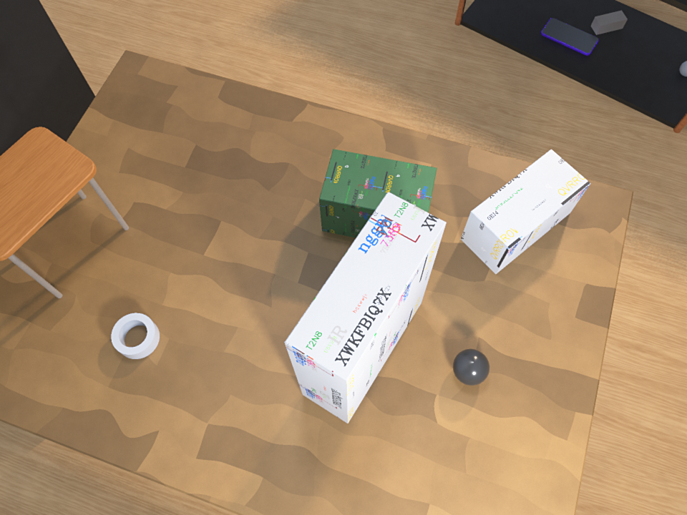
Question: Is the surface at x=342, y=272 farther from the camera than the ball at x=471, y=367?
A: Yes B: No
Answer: B

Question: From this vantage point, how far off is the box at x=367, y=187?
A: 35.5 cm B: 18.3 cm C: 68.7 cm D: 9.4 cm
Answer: C

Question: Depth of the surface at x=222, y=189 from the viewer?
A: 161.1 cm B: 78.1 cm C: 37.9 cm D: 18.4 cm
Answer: B

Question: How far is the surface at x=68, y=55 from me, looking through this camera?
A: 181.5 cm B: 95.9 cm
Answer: B

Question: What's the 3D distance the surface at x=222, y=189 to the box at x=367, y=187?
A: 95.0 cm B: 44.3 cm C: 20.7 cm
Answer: C

